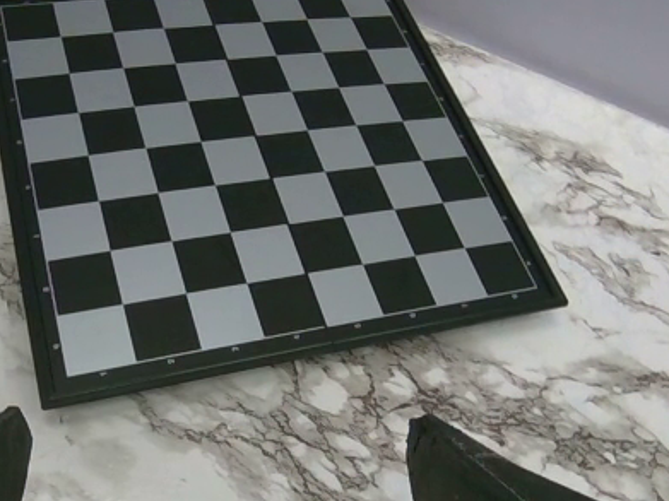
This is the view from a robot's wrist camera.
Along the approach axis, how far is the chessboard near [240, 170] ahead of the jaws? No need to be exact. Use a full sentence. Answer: Counting only the direction the gripper points, the chessboard near [240, 170] is ahead of the jaw tips by 0.27 m.
